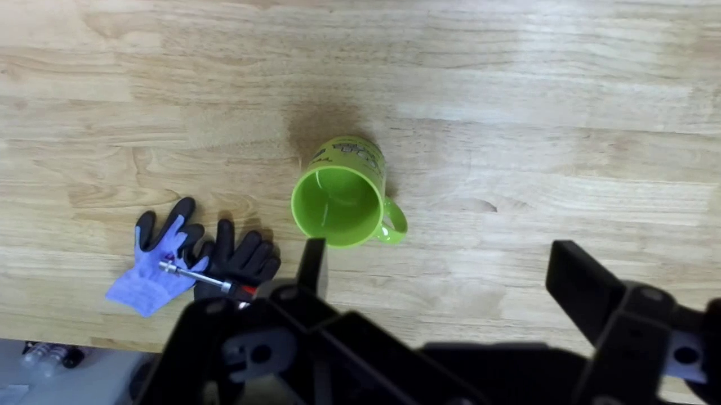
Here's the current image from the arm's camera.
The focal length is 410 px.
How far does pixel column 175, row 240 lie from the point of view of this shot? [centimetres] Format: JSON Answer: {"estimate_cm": 49.2}
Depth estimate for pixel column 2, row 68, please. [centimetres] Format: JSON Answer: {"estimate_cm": 44.5}
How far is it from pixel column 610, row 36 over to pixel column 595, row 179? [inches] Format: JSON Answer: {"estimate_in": 5.6}
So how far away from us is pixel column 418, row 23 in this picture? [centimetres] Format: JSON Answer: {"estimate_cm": 38.9}
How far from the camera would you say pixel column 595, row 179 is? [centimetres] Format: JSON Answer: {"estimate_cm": 43.9}
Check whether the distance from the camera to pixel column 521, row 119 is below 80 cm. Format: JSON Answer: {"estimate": true}
